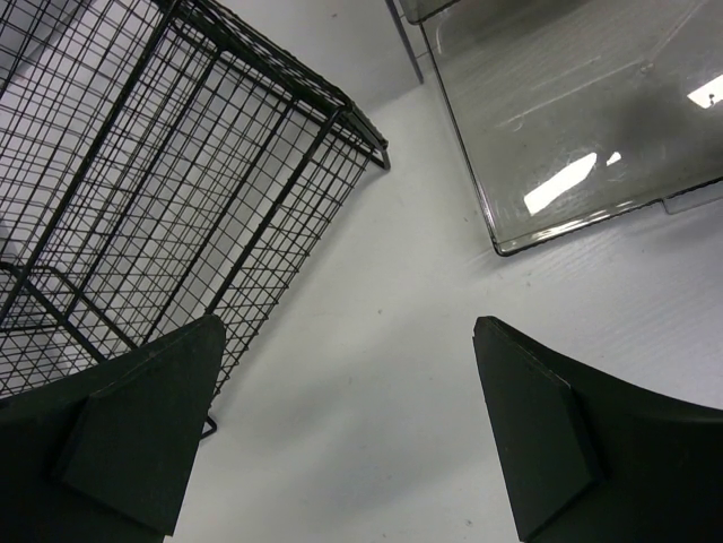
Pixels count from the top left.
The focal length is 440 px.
[request] Camera distance of the point at (207, 72)? Round it.
[reply] 0.30 m
[request] Need depth of the point at (513, 221) from the camera. Round it.
[reply] 0.29 m
[request] So which is further, the point at (348, 351) or the point at (93, 48)?
[reply] The point at (93, 48)
[request] Is the point at (217, 252) farther from the camera than the point at (514, 226)? Answer yes or no.
[reply] Yes
[request] How far into the scene is the point at (400, 381), counting from the camera? Round it.
[reply] 0.31 m
[request] How much distance lies between the point at (217, 252) and the point at (348, 351), point to point? Round it.
[reply] 0.13 m
